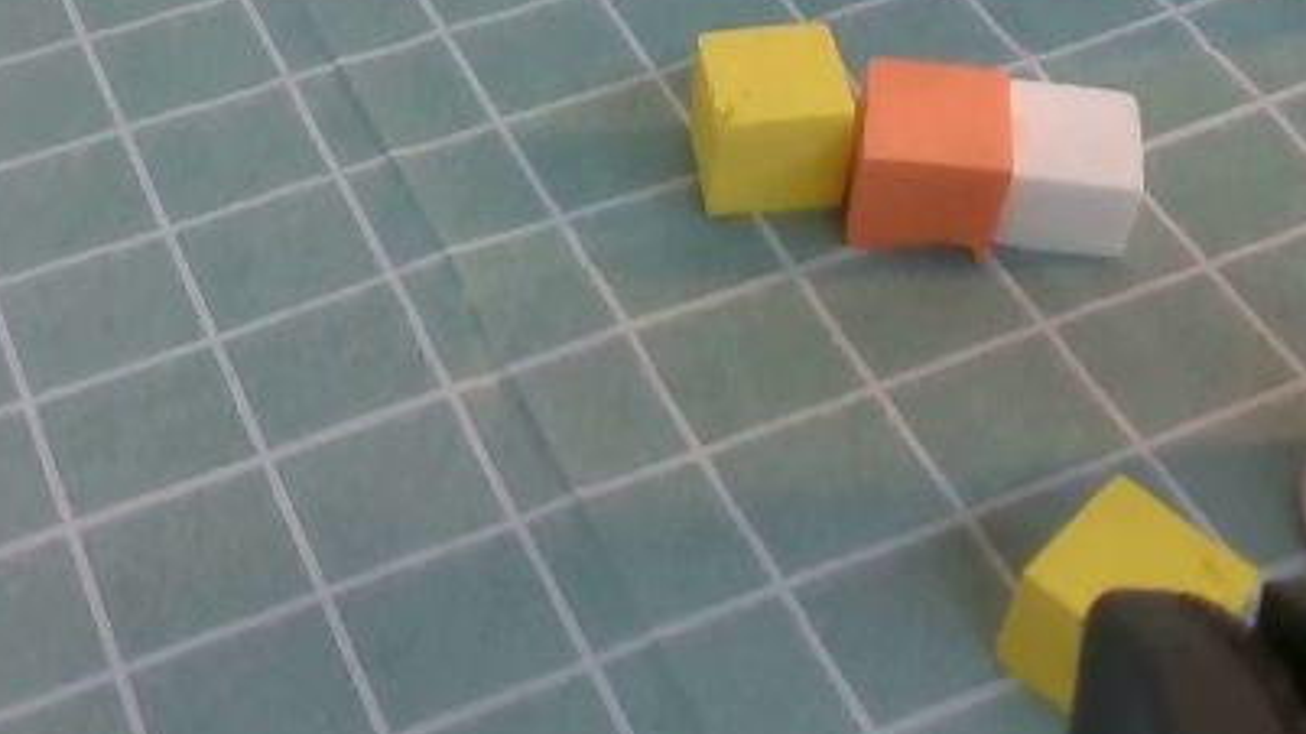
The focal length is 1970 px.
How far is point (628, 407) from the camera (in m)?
0.481
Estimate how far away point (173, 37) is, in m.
0.571
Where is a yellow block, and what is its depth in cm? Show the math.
Pixel: (778, 112)
Opposite edges: (768, 26), (779, 208)
Size in pixels = √((779 - 768)² + (208 - 26)²) = 182 px
Real size ≈ 4.7 cm
Depth = focal length × real size / size in pixels = 1970 × 4.7 / 182 = 50.9 cm
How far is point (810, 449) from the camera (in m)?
0.472
